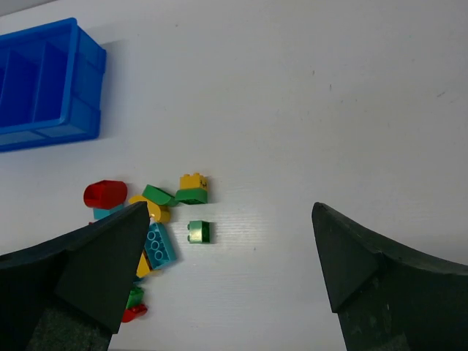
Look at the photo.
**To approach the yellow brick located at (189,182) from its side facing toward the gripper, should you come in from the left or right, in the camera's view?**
right

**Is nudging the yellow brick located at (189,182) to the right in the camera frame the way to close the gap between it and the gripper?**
yes

